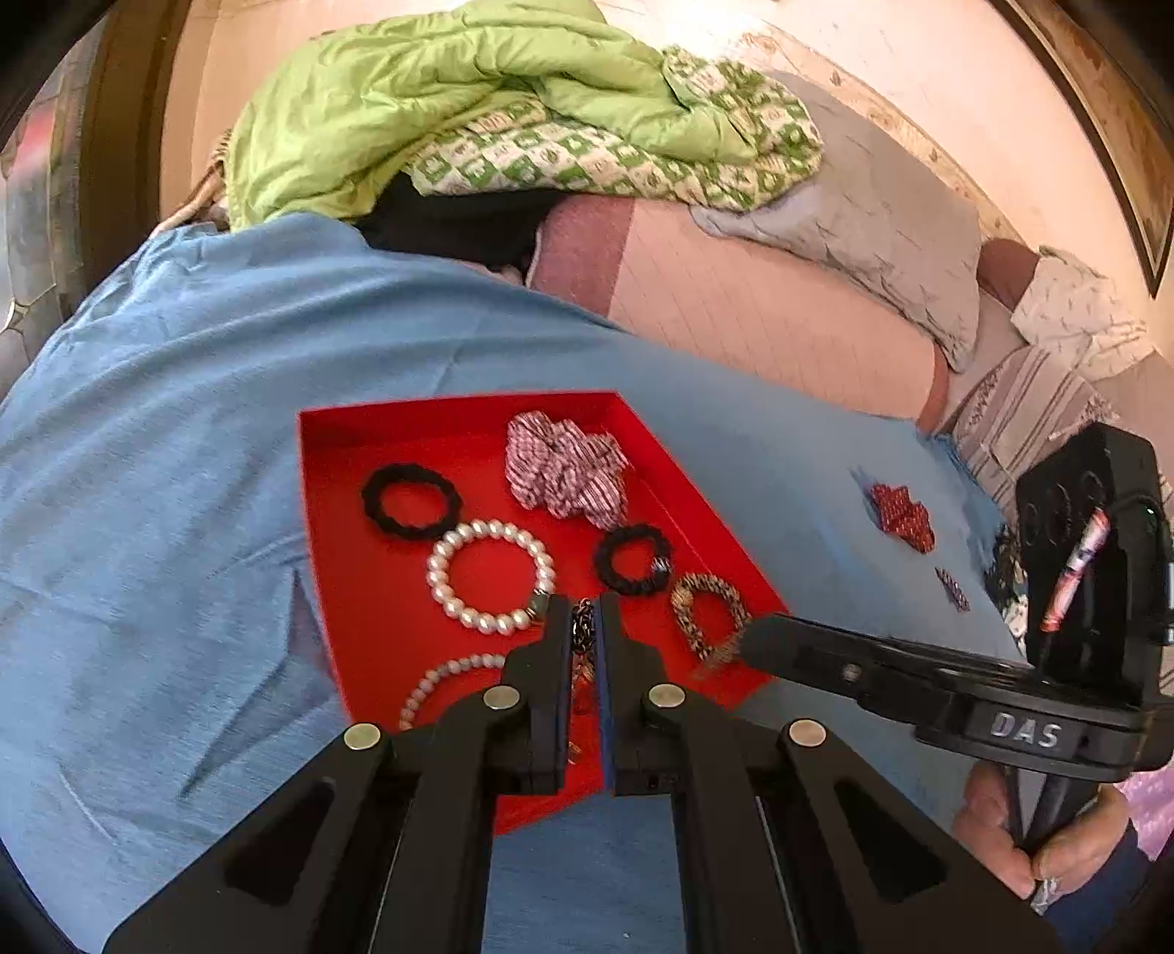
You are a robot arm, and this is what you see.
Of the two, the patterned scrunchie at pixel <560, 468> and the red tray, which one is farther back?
The patterned scrunchie is deeper.
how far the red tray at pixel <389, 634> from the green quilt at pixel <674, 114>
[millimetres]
~628 mm
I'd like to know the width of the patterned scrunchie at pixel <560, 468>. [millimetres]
75 mm wide.
